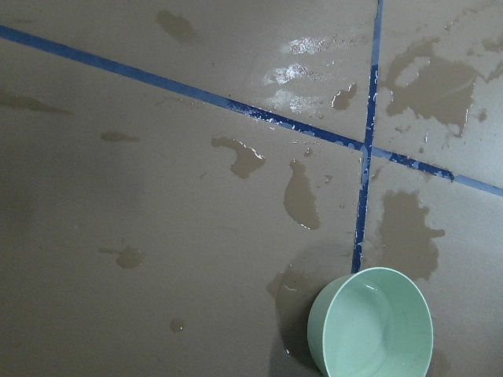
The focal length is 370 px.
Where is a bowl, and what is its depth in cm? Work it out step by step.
Position in the image: (371, 329)
Edge pixels: (308, 322), (431, 322)
Span in the image = 431 - 308 = 123 px
Real span ~ 11.7 cm
Distance from the camera = focal length * real span / span in the image = 370 * 11.7 / 123 = 35.2 cm
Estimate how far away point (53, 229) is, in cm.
27.0
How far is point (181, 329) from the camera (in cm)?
29.5
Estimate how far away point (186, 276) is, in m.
0.302
